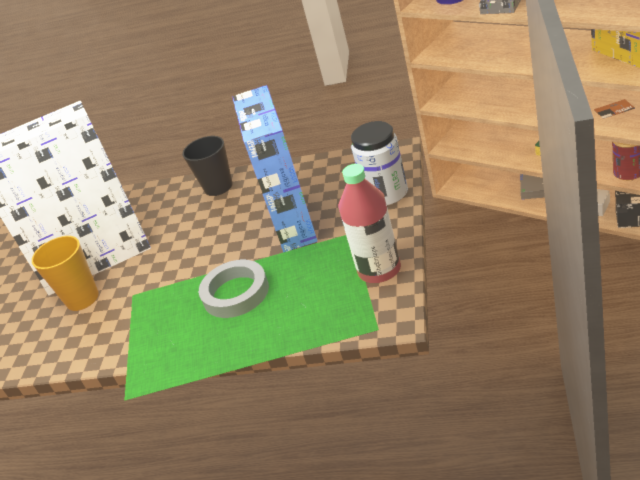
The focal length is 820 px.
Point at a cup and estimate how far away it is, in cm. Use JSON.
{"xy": [68, 273], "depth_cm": 131.7}
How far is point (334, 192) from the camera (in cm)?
145.7
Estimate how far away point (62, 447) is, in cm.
208.9
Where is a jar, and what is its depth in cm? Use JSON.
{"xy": [380, 159], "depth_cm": 132.5}
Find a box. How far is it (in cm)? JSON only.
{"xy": [274, 168], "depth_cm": 126.2}
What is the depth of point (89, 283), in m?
1.36
